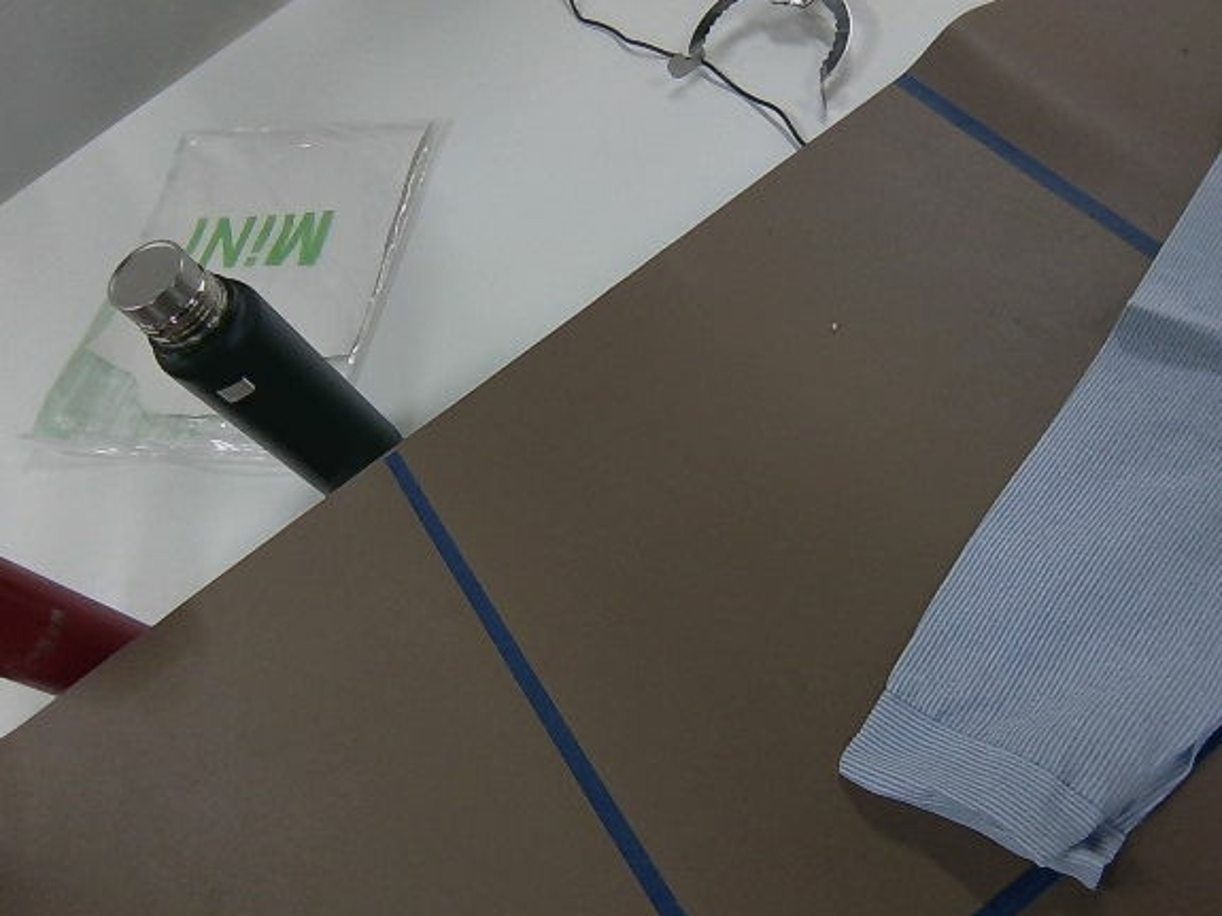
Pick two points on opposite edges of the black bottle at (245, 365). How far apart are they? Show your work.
True span ≈ 6.5 cm
Opposite edges: (208, 404), (285, 325)
Apparent span = √((285 - 208)² + (404 - 325)²) = 110 px
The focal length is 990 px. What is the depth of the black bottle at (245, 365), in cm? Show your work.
Depth = focal length · true span / apparent span = 990 · 6.5 / 110 = 58.5 cm
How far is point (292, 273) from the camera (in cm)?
85.9
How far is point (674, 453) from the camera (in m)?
0.551
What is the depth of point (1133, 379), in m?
0.497
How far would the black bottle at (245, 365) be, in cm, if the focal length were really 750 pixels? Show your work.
Depth = focal length · true span / apparent span = 750 · 6.5 / 110 = 44.3 cm
